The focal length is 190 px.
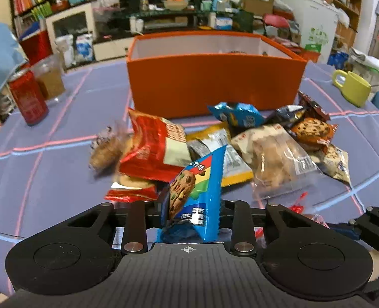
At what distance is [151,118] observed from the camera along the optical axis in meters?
0.211

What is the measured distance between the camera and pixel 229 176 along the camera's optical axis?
19.4 cm

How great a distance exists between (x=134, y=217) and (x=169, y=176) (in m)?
0.108

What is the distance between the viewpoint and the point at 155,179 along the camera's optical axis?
0.609 feet

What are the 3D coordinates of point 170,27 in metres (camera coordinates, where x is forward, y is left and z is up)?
(1.297, 0.157, 1.051)

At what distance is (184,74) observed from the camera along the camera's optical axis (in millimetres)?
232

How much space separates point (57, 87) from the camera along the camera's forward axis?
0.324m

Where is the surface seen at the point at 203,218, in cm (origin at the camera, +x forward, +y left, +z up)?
(9.4, -0.7, -3.4)

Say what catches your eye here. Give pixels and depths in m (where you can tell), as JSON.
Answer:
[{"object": "white cabinet", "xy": [69, 26], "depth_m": 1.123}, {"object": "bookshelf", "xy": [28, 3]}, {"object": "dark glass shelf", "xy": [153, 13]}]

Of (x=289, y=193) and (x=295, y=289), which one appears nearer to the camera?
(x=295, y=289)

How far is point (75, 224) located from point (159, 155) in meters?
0.120

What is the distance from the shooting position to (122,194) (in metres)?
0.180

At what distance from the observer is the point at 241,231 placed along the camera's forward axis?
7.2cm

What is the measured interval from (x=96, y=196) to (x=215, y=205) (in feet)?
0.513

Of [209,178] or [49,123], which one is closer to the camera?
[209,178]

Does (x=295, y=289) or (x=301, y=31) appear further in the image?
(x=301, y=31)

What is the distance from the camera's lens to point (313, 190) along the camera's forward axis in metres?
0.197

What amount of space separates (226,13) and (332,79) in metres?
1.289
